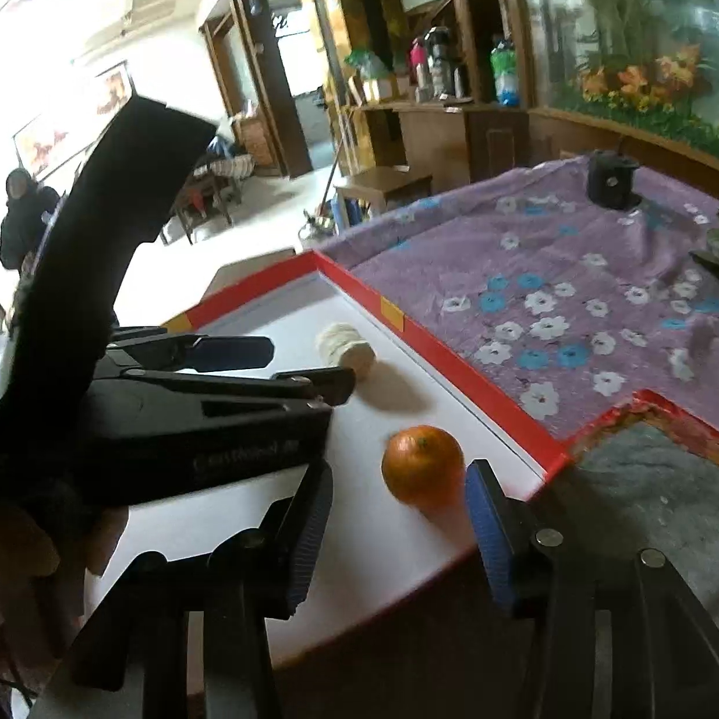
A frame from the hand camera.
Which is closest to the camera between the purple flowered cloth at [579, 305] and the orange at [424, 463]?
orange
Quick check: width of the orange at [424, 463], in centimeters? Just the number.
3.2
Tell me the distance between the purple flowered cloth at [579, 305] and the orange at [424, 463]. (in centimeters) Just the number.
17.9
